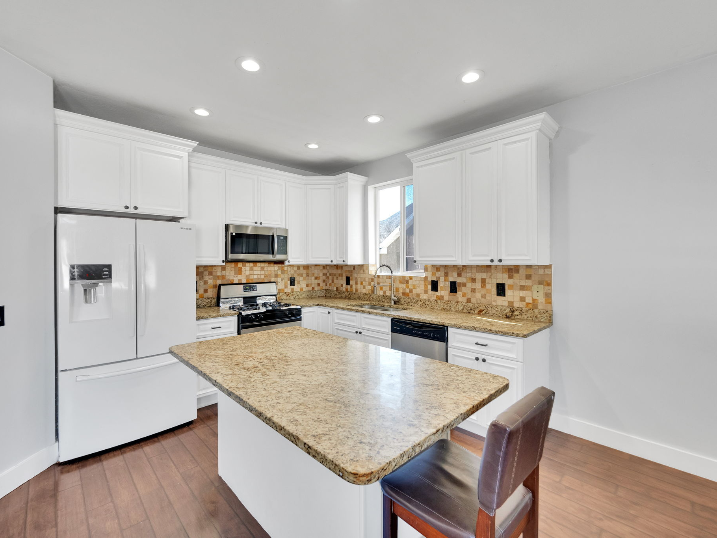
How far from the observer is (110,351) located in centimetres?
240

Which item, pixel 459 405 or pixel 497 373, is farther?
pixel 497 373

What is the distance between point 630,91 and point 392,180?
2206 mm

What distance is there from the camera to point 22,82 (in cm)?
207

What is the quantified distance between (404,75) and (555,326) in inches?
88.4

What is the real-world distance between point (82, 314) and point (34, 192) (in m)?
0.85

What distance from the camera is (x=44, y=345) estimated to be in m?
2.22

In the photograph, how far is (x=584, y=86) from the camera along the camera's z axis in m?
2.49

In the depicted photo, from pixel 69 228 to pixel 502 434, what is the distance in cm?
276

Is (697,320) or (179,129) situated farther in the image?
(179,129)

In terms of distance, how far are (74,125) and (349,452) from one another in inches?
116

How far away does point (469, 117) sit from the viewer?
2964mm

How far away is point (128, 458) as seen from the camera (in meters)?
2.35

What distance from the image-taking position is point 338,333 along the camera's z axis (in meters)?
3.79

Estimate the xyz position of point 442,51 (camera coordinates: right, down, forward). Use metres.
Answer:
(0.50, -1.29, 2.04)

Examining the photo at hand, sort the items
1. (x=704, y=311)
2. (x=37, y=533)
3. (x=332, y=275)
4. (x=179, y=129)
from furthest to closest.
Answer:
(x=332, y=275) → (x=179, y=129) → (x=704, y=311) → (x=37, y=533)

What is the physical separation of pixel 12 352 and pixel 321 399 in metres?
2.17

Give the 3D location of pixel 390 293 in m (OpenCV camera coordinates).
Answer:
(0.37, 0.29, 4.07)

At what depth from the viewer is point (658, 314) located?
235cm

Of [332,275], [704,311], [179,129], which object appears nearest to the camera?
[704,311]

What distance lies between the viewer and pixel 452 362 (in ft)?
9.34

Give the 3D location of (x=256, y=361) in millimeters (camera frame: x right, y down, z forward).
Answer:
(-485, 437, 1598)
